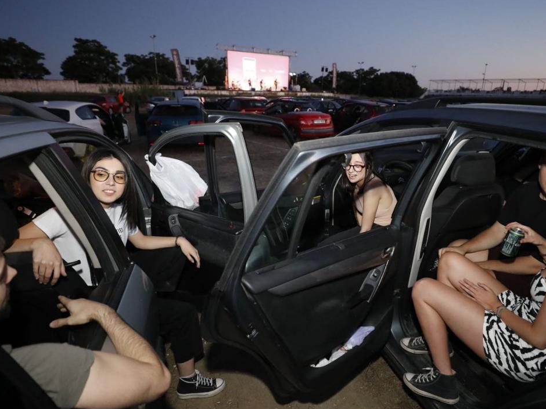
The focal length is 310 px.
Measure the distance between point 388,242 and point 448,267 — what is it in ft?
1.80

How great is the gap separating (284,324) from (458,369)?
132 centimetres

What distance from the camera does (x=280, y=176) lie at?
1.40 metres

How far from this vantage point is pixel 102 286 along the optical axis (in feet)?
5.72

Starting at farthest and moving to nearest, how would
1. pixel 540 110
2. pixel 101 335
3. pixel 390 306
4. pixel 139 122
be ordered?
pixel 139 122 → pixel 390 306 → pixel 540 110 → pixel 101 335

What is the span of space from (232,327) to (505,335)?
4.81 feet

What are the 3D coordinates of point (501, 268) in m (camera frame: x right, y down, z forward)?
(1.69, 0.47, 2.16)

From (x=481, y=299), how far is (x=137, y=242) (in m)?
2.41

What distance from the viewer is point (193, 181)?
10.0 feet

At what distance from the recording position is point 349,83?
239 ft

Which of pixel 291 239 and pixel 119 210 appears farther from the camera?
pixel 119 210

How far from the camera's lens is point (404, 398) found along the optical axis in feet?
7.29

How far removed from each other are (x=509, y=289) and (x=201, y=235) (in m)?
2.24

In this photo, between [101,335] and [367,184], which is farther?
[367,184]

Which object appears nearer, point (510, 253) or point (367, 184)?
point (510, 253)

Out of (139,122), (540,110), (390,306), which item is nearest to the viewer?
(540,110)

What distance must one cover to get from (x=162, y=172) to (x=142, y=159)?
297 inches

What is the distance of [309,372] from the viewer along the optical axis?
1845 mm

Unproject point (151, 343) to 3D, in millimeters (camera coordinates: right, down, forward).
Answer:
(-654, 765, 1771)

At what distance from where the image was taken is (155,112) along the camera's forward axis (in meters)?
9.99

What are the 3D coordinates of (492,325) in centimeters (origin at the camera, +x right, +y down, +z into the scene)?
(123, 68, 164)

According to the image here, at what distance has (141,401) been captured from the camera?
1.15m

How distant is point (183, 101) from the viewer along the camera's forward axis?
390 inches
